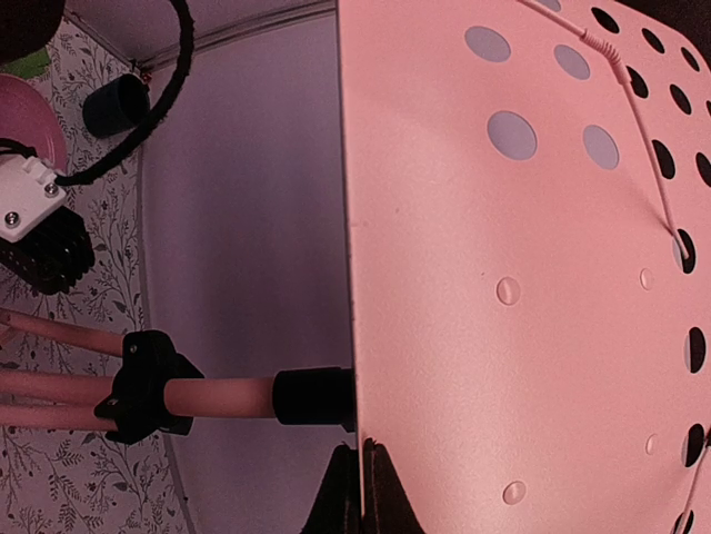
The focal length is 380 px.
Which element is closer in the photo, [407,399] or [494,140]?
[407,399]

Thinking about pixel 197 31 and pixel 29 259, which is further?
pixel 197 31

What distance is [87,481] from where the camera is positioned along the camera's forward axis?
1.187 feet

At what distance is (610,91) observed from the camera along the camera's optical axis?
0.460ft

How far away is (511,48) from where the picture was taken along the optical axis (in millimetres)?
135

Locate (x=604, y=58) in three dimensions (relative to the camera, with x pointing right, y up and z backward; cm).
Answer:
(12.7, 10.5, -14.5)

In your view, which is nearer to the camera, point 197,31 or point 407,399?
point 407,399

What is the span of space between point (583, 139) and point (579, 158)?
0.036ft

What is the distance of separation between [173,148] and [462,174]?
0.672 m

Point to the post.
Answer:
(222, 397)

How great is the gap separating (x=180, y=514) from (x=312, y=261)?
521 mm

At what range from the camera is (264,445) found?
569mm

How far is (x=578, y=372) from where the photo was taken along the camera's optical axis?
0.113 meters

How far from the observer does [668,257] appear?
13.0 centimetres

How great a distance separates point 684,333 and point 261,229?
0.573 m

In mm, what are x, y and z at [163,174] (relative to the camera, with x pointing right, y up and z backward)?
(-363, 170, -634)

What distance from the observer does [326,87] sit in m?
0.617

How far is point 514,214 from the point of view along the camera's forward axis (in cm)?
11.9
